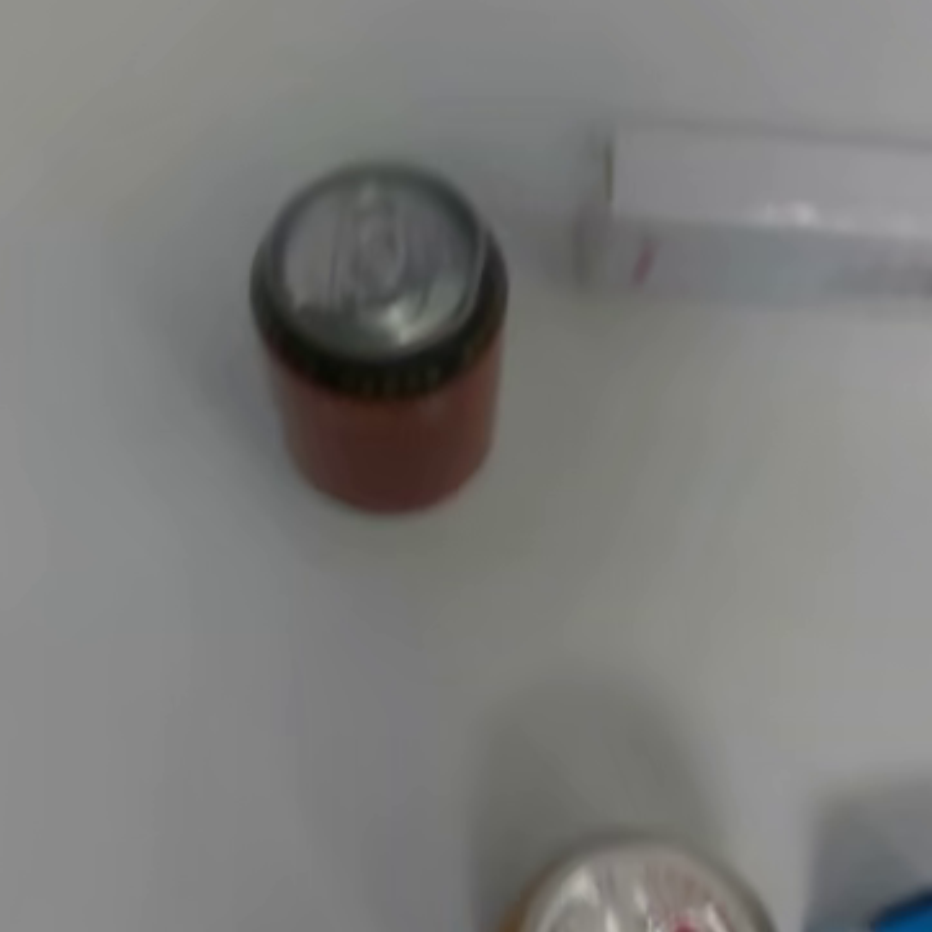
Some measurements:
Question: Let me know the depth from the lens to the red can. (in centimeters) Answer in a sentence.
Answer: It's about 36.7 centimetres away.

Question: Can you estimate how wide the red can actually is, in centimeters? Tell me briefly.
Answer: Best guess: 5.8 centimetres.

